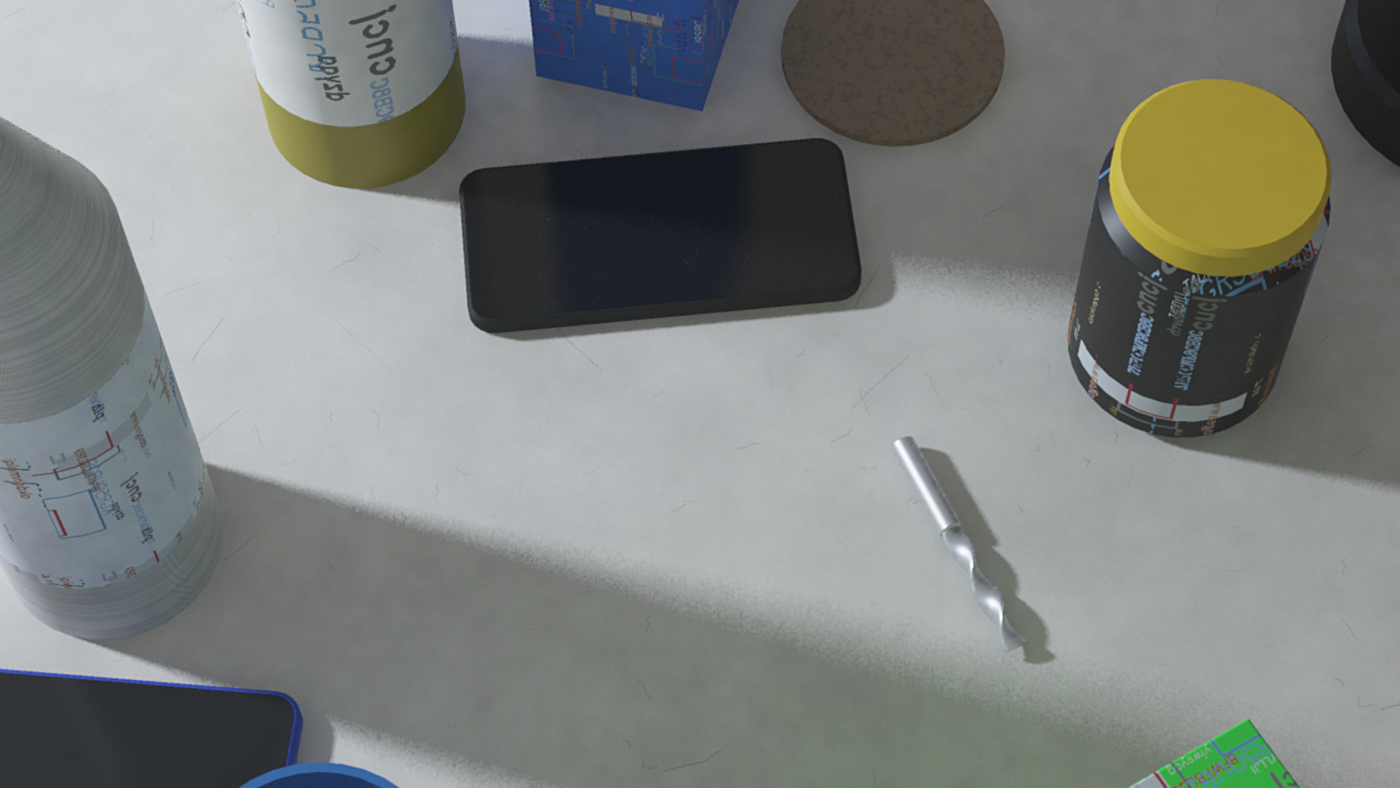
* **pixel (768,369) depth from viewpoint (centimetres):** 99.2
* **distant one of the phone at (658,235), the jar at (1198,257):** phone
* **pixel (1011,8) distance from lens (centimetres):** 107.2
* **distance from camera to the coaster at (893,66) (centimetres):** 105.4
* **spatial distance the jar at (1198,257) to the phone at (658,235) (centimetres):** 22.0
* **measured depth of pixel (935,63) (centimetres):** 105.4
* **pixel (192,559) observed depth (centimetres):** 93.0
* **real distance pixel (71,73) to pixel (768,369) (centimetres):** 29.8
